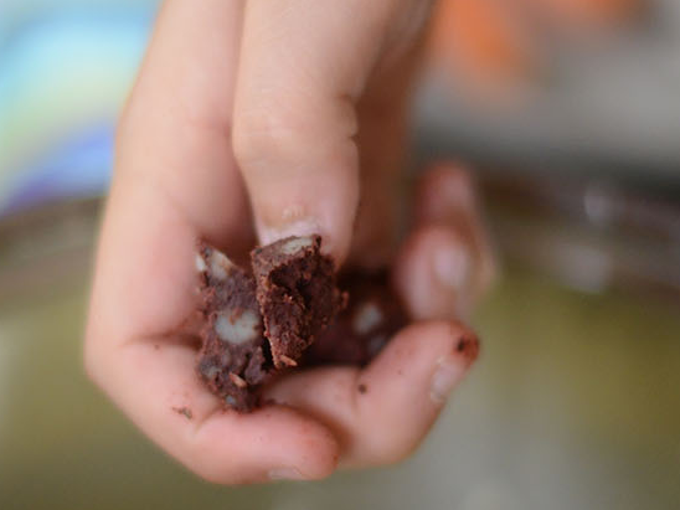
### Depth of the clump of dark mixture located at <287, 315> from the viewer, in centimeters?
I'd say 46.3 cm.

